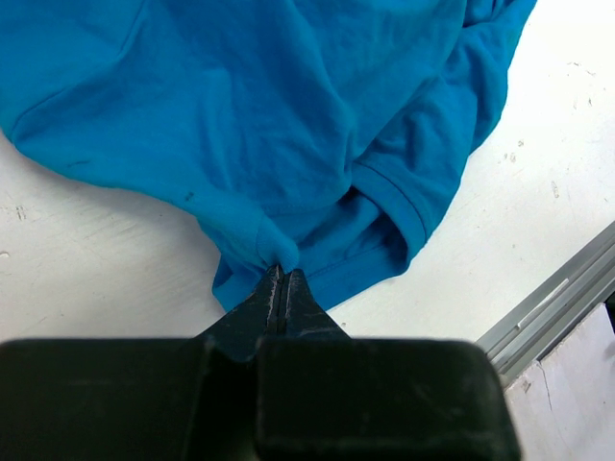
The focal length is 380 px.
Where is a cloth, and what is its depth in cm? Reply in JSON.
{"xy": [312, 127], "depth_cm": 17.7}
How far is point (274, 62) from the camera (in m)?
0.173
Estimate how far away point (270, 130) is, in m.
0.179
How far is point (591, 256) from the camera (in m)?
0.321
